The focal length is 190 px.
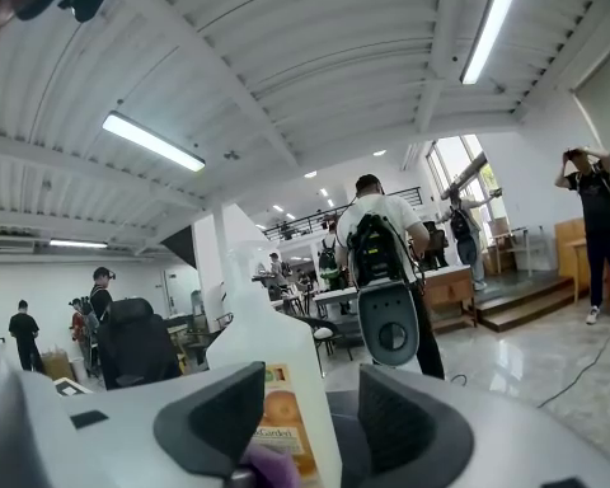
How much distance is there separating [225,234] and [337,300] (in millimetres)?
2193

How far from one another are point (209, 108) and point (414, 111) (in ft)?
8.616

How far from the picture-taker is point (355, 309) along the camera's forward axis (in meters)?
2.440

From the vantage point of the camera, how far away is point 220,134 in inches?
85.11

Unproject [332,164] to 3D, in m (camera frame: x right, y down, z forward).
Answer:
(0.411, -1.228, 2.877)

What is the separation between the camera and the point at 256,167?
9.925 ft

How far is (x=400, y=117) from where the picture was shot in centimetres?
239.9

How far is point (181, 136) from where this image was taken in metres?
1.971

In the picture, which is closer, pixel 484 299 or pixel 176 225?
pixel 484 299

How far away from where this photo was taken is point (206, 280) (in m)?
3.645

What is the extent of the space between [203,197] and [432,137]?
4027mm

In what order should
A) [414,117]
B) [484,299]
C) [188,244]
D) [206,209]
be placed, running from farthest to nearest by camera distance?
[188,244], [206,209], [414,117], [484,299]

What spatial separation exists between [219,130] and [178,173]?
3.399 ft

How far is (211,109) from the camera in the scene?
178.4 centimetres

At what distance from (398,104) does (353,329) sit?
10.101 feet

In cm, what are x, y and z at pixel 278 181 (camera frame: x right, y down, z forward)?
(-41.5, -101.1, 303.9)

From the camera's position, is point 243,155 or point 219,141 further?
point 243,155

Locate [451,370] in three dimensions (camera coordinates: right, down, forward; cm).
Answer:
(126.3, 104.2, 116.5)

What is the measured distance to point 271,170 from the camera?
3.066m

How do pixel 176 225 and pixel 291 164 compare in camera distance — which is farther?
pixel 176 225

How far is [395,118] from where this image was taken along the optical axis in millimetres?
2426

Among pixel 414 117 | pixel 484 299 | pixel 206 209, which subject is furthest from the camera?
pixel 206 209

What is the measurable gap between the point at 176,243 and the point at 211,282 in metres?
1.664
